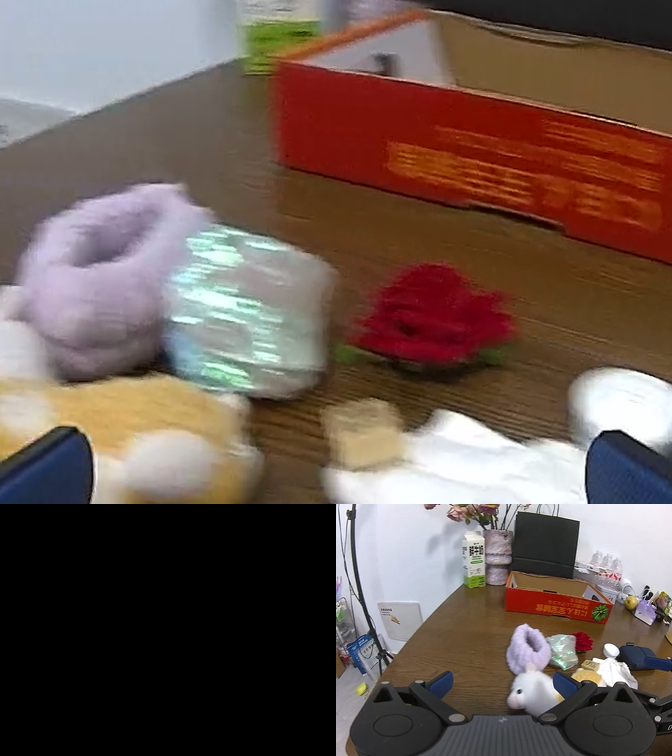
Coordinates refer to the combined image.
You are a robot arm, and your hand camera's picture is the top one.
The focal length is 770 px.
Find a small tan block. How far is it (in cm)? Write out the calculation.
Position in the image: (367, 429)
Endpoints: (326, 443), (404, 427)
Size in pixels = √((404 − 326)² + (443 − 427)²) = 80 px
Actual size ≈ 2.6 cm
Distance from the camera = focal length × actual size ÷ size in pixels = 770 × 2.6 ÷ 80 = 25.0 cm
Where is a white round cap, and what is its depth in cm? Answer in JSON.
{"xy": [630, 404], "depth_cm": 25.9}
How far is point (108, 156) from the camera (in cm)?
52.1
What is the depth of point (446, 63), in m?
0.648
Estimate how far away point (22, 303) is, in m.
0.260
